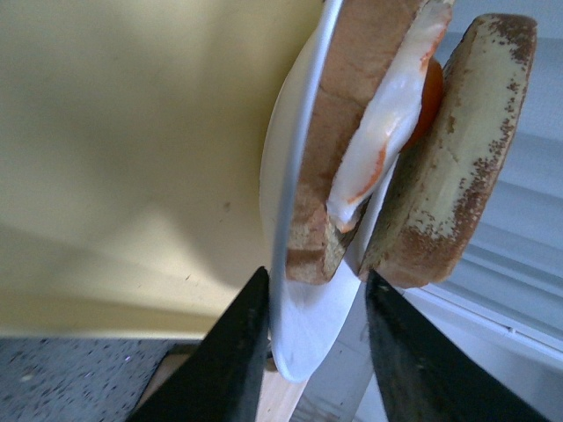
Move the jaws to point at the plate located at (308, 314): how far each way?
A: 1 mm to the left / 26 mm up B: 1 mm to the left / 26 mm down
B: 1 mm to the left / 26 mm down
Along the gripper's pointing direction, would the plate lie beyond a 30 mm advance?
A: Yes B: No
B: No
